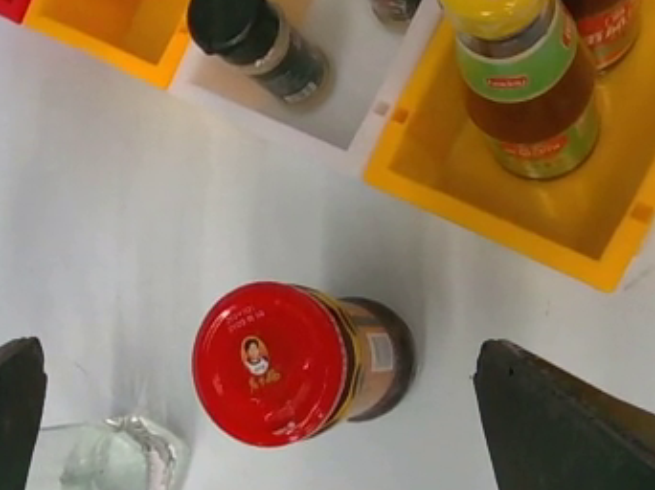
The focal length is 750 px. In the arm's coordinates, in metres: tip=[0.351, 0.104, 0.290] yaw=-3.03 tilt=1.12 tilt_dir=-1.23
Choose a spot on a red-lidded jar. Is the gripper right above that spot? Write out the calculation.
Red-lidded jar: at (292, 362)
Where the gripper would land: (490, 380)
Offset right in the image ≈ -0.052 m
Offset up in the image ≈ 0.006 m
Image right, in the arm's axes = (cos(yaw), sin(yaw)) = (cos(-3.03), sin(-3.03)) = (-0.994, -0.111)
Image up, in the arm's axes = (-sin(yaw), cos(yaw)) = (0.111, -0.994)
Move = offset right × image right + offset up × image up = -0.052 × (-0.994, -0.111) + 0.006 × (0.111, -0.994) = (0.052, 0.000) m
New position = tip + move = (0.351, 0.104) + (0.052, 0.000) = (0.403, 0.104) m
Distance to move = √(0.052² + 0.000²) = 0.052 m
Lined up (within 0.02 m)? 0.052 ≥ 0.02, so no
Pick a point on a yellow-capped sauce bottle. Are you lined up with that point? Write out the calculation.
Yellow-capped sauce bottle: at (521, 56)
Where the gripper would land: (490, 380)
Offset right in the image ≈ 0.043 m
Offset up in the image ≈ 0.101 m
Image right, in the arm's axes = (cos(yaw), sin(yaw)) = (cos(-3.03), sin(-3.03)) = (-0.994, -0.111)
Image up, in the arm's axes = (-sin(yaw), cos(yaw)) = (0.111, -0.994)
Move = offset right × image right + offset up × image up = 0.043 × (-0.994, -0.111) + 0.101 × (0.111, -0.994) = (-0.032, -0.105) m
New position = tip + move = (0.351, 0.104) + (-0.032, -0.105) = (0.319, -0.001) m
Distance to move = √((-0.032)² + (-0.105)²) = 0.110 m
Lined up (within 0.02 m)? 0.110 ≥ 0.02, so no
